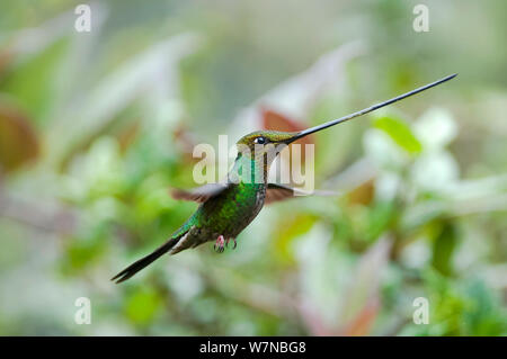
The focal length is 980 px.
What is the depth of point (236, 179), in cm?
53.9
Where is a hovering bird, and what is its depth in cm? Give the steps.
Position in the image: (240, 189)
Opposite edges: (115, 280), (453, 74)
Apparent span = sqrt((453 - 115)^2 + (280 - 74)^2) = 396 px
True span: about 21.5 cm
Distance = focal length * true span / apparent span = 980 * 21.5 / 396 = 53.2 cm
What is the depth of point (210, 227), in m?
0.550
